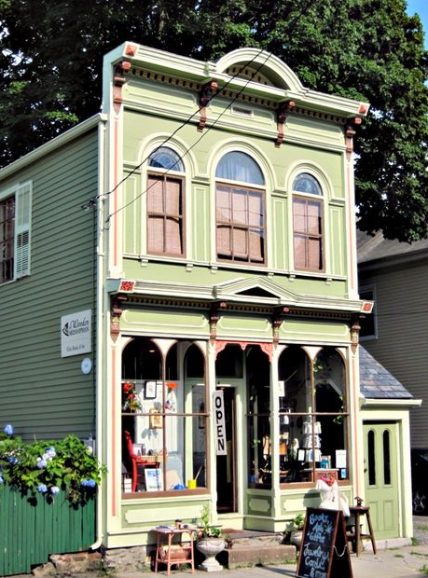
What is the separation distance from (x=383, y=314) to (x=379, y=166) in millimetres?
5293

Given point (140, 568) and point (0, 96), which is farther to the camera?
point (0, 96)

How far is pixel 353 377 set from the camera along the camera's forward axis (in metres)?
17.8

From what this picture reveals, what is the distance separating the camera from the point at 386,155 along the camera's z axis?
83.5 ft

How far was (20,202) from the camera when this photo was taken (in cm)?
1773

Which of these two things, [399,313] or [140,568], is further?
[399,313]

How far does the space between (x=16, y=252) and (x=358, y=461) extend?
25.5ft

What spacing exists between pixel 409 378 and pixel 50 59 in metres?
14.2

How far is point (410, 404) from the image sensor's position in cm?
1892

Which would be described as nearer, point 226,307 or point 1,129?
point 226,307

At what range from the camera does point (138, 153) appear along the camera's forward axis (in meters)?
15.5

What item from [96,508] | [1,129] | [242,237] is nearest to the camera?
[96,508]

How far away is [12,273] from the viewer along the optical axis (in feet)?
59.1

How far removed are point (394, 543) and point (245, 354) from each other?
475cm

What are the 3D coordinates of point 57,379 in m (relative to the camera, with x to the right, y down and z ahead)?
(-2.75, 1.59, 15.89)

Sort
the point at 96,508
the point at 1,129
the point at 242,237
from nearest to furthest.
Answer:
1. the point at 96,508
2. the point at 242,237
3. the point at 1,129

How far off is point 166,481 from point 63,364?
269 cm

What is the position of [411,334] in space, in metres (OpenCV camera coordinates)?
(6.06, 1.39, 27.83)

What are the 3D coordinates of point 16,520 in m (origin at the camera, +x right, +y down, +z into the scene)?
(-2.97, 3.48, 13.61)

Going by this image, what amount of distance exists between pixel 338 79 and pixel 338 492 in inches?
494

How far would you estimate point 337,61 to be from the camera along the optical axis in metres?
24.5

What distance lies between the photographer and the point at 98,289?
48.6 feet

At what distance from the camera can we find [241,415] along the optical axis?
670 inches
